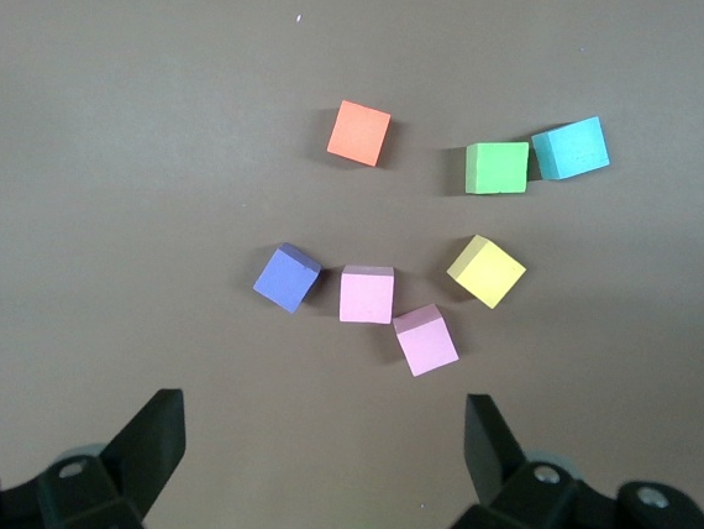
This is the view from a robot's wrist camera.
How far in front of the end effector tip, along its axis, is the blue block at (290, 275)? Tell me briefly.
Answer:
The blue block at (290, 275): 418 mm.
The pink block at (421, 331): nearer than 1000 mm to the end effector's fingertips?
Answer:
Yes.
Project the fingertip-to-orange block at (361, 126) vector onto the approach axis: how long is it? Tell me briefly.
Answer:
Looks like 411 mm.
Which way, and how far, should the hand shift sideways to be centered on the orange block at (361, 126)? Tell me briefly.
Answer:
Looks like 16 mm to the right.
